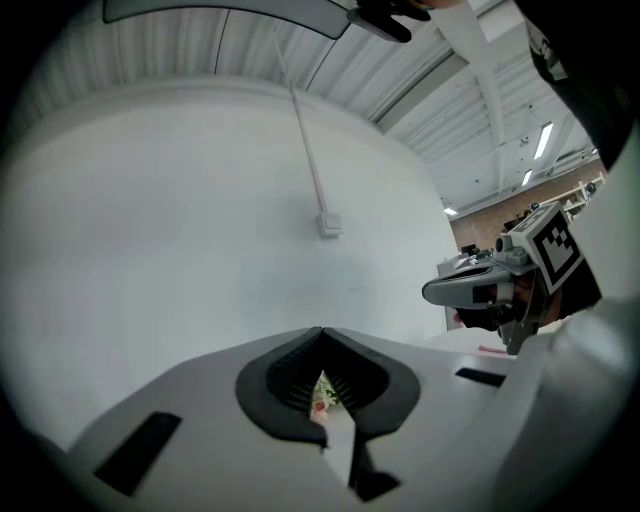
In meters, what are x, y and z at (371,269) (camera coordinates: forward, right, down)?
(0.658, 0.231, 0.062)

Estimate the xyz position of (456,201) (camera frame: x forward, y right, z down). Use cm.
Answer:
(354.2, 416.5, -166.7)

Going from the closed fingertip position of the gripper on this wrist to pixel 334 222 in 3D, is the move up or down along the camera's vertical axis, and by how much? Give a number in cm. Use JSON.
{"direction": "up", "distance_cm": 17.9}

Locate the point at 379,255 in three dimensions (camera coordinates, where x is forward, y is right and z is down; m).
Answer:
(0.706, 0.288, -0.002)

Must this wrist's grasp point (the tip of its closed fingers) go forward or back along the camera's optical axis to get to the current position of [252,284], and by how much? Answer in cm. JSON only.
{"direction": "forward", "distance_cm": 30.3}

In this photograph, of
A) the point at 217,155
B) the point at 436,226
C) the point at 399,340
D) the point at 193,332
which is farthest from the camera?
the point at 436,226

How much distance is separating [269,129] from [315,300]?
787 millimetres

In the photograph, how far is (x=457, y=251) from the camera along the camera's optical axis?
152.7 centimetres

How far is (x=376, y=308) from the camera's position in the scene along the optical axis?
620 mm

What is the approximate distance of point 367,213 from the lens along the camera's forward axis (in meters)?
0.738

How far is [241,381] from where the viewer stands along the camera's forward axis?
0.133ft

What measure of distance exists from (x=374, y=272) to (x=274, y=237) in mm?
458

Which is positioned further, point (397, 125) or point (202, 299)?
point (397, 125)

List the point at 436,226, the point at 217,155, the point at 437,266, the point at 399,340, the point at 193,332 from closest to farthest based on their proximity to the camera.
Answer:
1. the point at 193,332
2. the point at 217,155
3. the point at 399,340
4. the point at 437,266
5. the point at 436,226

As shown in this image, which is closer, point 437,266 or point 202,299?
point 202,299

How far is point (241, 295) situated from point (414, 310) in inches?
34.44

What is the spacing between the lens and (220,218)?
40.6 centimetres

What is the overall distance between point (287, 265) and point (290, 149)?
53.2cm

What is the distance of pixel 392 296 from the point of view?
2.263ft

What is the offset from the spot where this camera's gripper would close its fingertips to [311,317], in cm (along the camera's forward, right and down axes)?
(36.4, -3.7, 14.9)

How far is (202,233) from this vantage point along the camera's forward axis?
0.372 metres

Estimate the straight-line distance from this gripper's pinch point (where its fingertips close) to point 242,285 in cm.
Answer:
37.0

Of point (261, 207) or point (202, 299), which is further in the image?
point (261, 207)

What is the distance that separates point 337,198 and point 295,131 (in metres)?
0.436

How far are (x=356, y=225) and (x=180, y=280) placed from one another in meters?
0.681

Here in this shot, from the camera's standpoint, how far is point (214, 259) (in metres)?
0.376

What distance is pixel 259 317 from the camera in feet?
1.311
